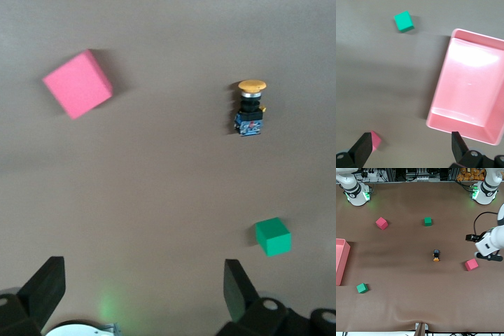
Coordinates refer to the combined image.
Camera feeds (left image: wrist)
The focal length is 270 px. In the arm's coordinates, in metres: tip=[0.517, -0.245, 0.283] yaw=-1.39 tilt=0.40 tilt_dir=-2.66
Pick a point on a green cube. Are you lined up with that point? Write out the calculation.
Green cube: pixel (272, 236)
Spot straight below the gripper: (130, 127)
Offset right in the image ≈ 0.255 m
Offset up in the image ≈ -0.220 m
Image right, in the arm's axes = (cos(yaw), sin(yaw)) = (cos(-1.39), sin(-1.39)) = (0.180, -0.984)
Image up, in the arm's axes = (-sin(yaw), cos(yaw)) = (0.984, 0.180)
Move = offset right * image right + offset up * image up = 0.255 * (0.180, -0.984) + (-0.220) * (0.984, 0.180) = (-0.171, -0.291) m
Goal = tip + move = (0.517, -0.245) + (-0.171, -0.291) = (0.346, -0.536) m
Distance to move = sqrt((-0.171)^2 + (-0.291)^2) = 0.338 m
Lined up (within 0.02 m)? 0.338 >= 0.02, so no
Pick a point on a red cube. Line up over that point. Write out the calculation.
Red cube: pixel (77, 83)
Spot straight below the gripper: (130, 127)
Offset right in the image ≈ -0.062 m
Offset up in the image ≈ 0.078 m
Image right, in the arm's axes = (cos(yaw), sin(yaw)) = (cos(-1.39), sin(-1.39)) = (0.180, -0.984)
Image up, in the arm's axes = (-sin(yaw), cos(yaw)) = (0.984, 0.180)
Move = offset right * image right + offset up * image up = -0.062 * (0.180, -0.984) + 0.078 * (0.984, 0.180) = (0.066, 0.075) m
Goal = tip + move = (0.517, -0.245) + (0.066, 0.075) = (0.583, -0.170) m
Distance to move = sqrt(0.066^2 + 0.075^2) = 0.100 m
Lined up already (within 0.02 m)? 0.100 >= 0.02, so no
